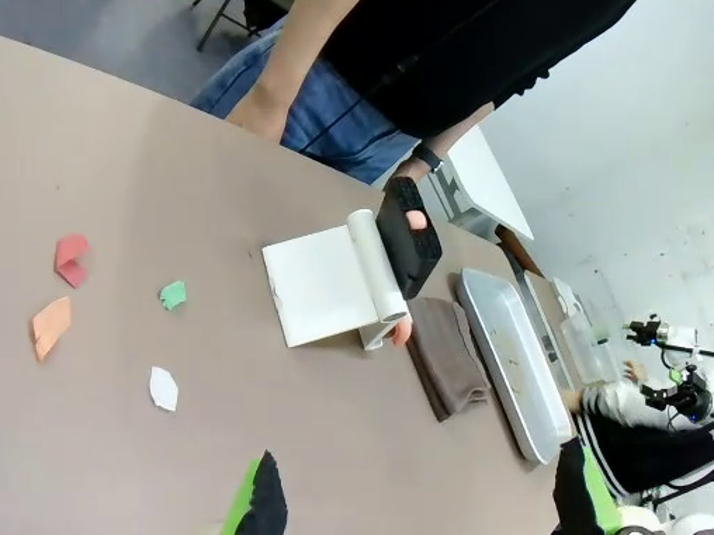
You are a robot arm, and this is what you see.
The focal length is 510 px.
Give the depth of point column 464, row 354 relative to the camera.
It's about 71 centimeters away.
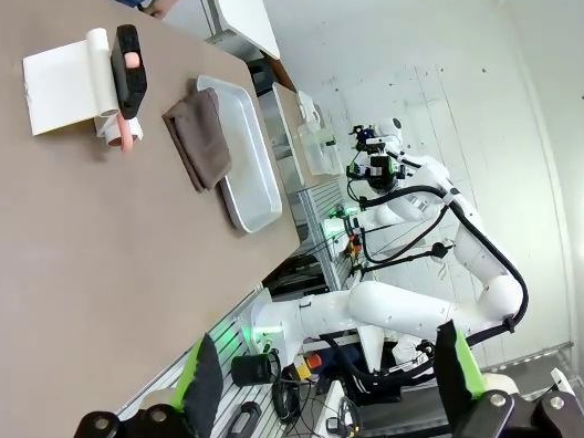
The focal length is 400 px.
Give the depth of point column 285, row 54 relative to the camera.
It's about 374 centimeters away.
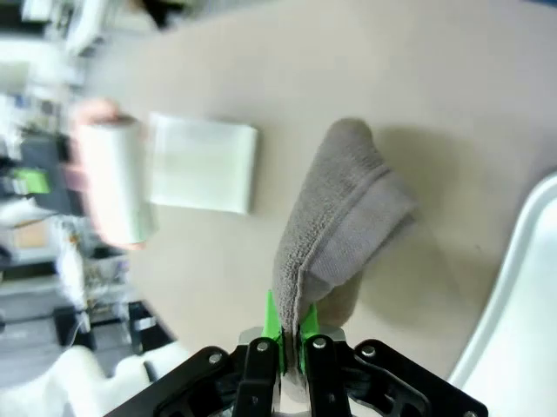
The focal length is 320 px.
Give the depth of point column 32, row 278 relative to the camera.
It's about 347 centimeters away.
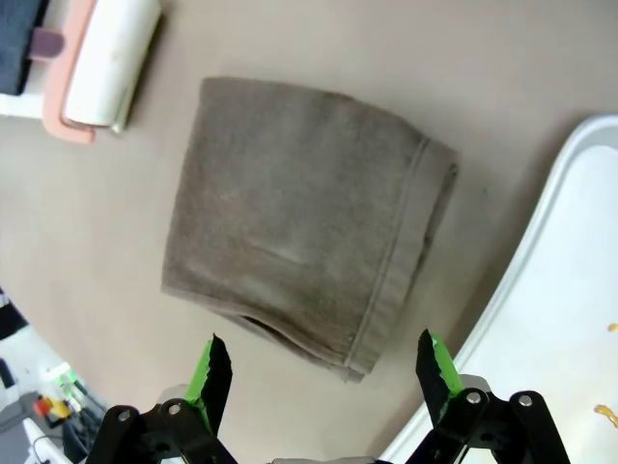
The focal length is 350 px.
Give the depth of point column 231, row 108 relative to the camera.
It's about 21 centimeters away.
